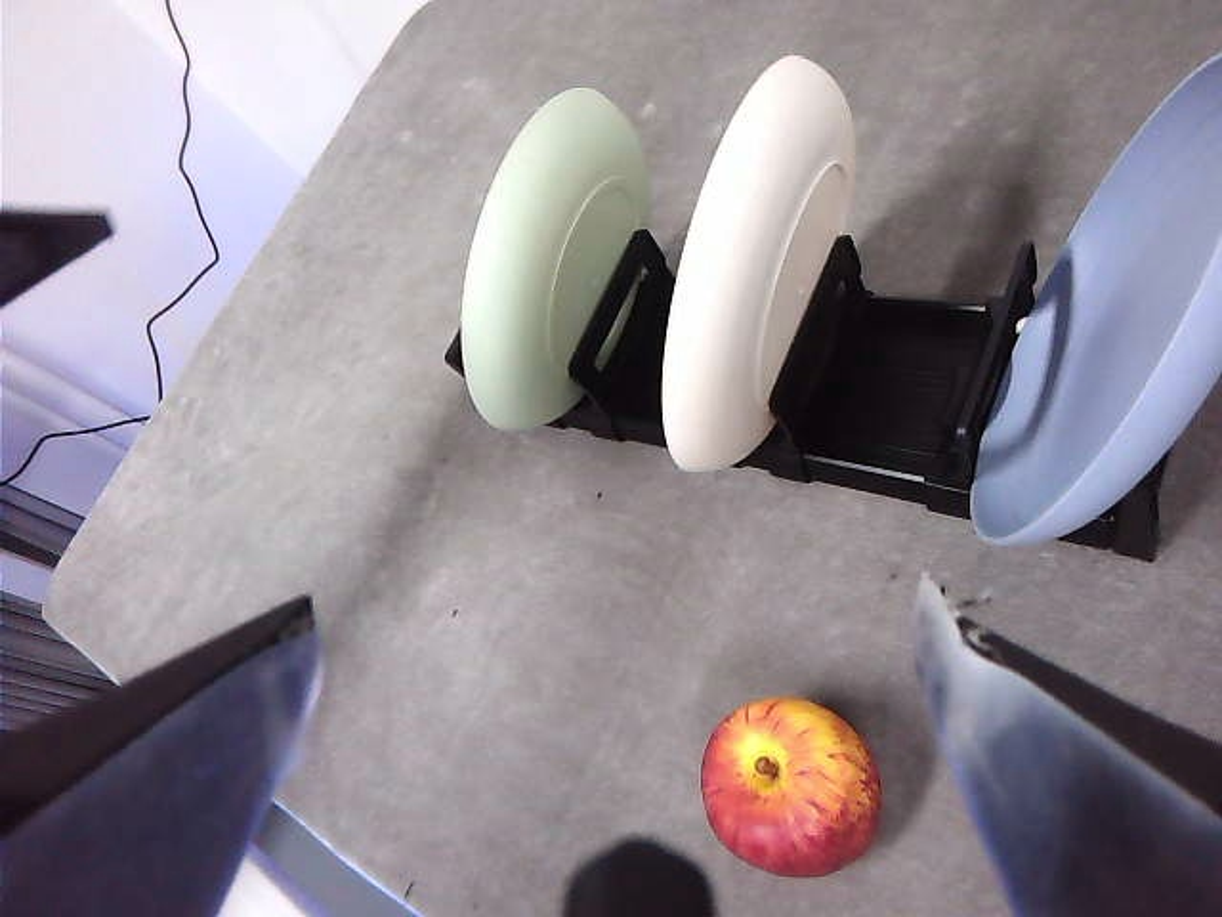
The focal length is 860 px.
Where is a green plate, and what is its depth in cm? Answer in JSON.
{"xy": [556, 258], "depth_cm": 44.6}
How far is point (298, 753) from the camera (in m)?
0.561
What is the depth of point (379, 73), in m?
0.975
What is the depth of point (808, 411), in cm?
49.1
